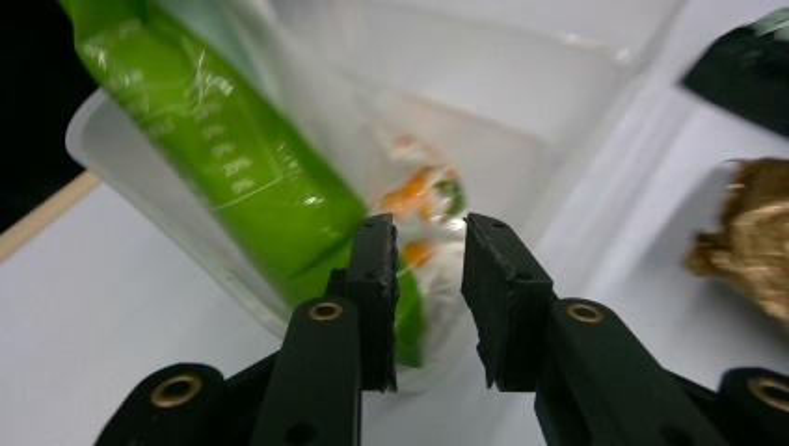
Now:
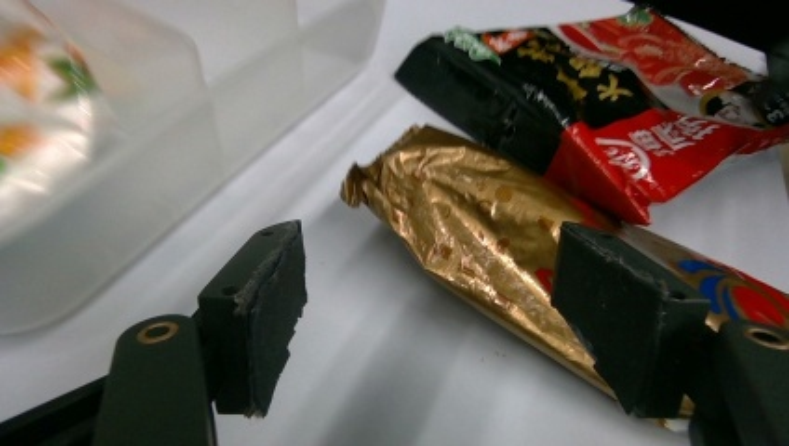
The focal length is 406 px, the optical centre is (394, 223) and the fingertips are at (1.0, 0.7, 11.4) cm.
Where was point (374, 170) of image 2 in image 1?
[725, 236]
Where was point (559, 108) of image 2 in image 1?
out of view
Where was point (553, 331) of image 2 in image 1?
out of view
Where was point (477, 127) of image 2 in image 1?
out of view
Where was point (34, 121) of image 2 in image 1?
[431, 237]
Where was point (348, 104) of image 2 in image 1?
[634, 130]
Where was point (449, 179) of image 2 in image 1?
out of view
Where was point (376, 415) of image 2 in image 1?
out of view
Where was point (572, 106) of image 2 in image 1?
out of view
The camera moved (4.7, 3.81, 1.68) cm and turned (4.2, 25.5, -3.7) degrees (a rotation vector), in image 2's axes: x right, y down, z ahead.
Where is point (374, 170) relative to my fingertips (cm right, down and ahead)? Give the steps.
Same point in image 1: (725, 236)
Lens distortion: small
Without the rotation = (725, 236) rotated by (-4.2, -25.5, 3.7) degrees = (492, 273)
Parallax in x = 492 - 374 = 118 px
Pixels from centre = 492 - 394 = 98 px
Depth = (focal length · move right - pixels from centre · move ahead) / parallax = (406 · 4.7 - 98 · 1.68) / 118 = (1908.2 - 164.64) / 118 = 1743.56 / 118 = 14.8 cm
Right of the camera = (x - centre x) · depth / focal length = (374 - 394) · 14.8 / 406 = -0.7 cm
Down from the camera = (y - centre y) · depth / focal length = (170 - 223) · 14.8 / 406 = -1.9 cm
Offset = (right, down, depth) - fingertips = (-0.7, -1.9, 14.8) - (1.0, 0.7, 11.4) = (-1.7, -2.6, 3.4) cm
Would the fingertips close on that exact spot? no
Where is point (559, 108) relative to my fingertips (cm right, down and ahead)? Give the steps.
Same point in image 1: out of view, so can't triangulate
Depth by eye ≈ 18.3 cm
Right of the camera = (x - centre x) · depth / focal length = (559 - 394) · 18.3 / 406 = 7.4 cm
Down from the camera = (y - centre y) · depth / focal length = (108 - 223) · 18.3 / 406 = -5.2 cm
Offset = (right, down, depth) - fingertips = (7.4, -5.2, 18.3) - (1.0, 0.7, 11.4) = (6.4, -5.9, 6.9) cm
Would the fingertips close on that exact spot? no
